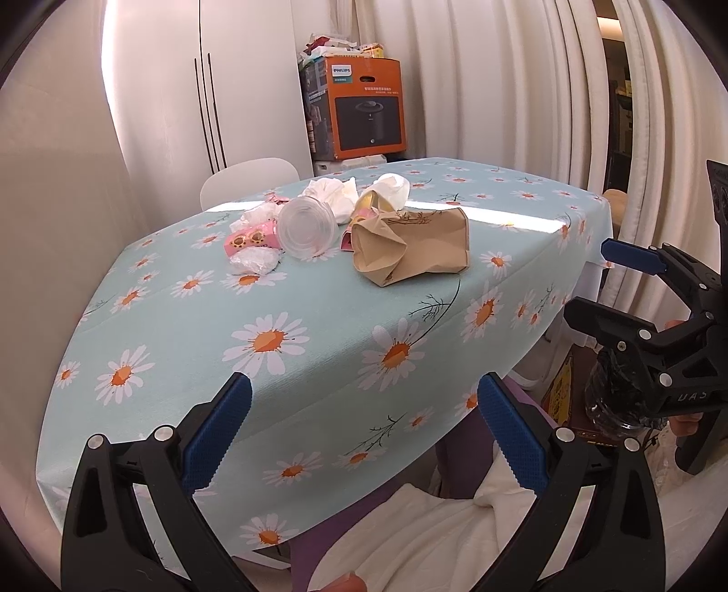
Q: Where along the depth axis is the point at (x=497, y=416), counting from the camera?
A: Roughly 9.1 cm
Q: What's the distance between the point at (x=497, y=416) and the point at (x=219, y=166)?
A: Roughly 143.0 cm
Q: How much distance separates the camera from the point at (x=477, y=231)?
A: Roughly 29.4 cm
